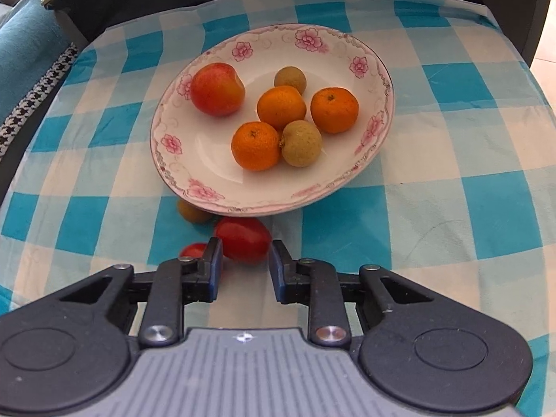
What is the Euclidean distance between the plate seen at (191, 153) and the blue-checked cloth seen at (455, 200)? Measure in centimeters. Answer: I get 19.2 cm.
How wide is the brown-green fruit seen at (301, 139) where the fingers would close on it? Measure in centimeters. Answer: It measures about 2.6 cm.
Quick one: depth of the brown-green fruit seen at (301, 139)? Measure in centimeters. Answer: Somewhere near 18.0 cm.
